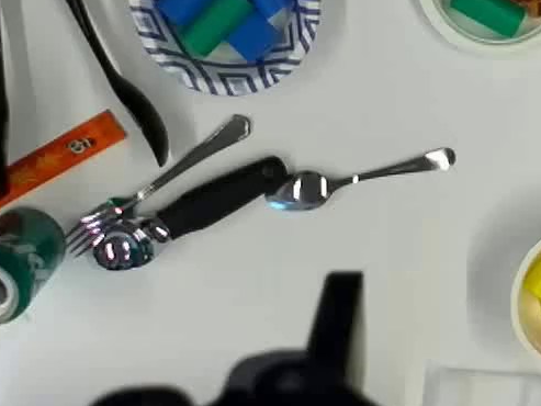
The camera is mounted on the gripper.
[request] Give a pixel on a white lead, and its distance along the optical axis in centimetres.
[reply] not in frame
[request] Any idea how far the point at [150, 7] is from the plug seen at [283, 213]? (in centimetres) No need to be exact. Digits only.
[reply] not in this picture
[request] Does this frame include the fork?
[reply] yep
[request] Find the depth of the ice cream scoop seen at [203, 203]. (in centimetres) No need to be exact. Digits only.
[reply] 73
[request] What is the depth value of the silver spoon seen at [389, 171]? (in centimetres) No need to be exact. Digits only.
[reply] 74
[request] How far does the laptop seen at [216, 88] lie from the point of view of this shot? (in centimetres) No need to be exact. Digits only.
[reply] not visible
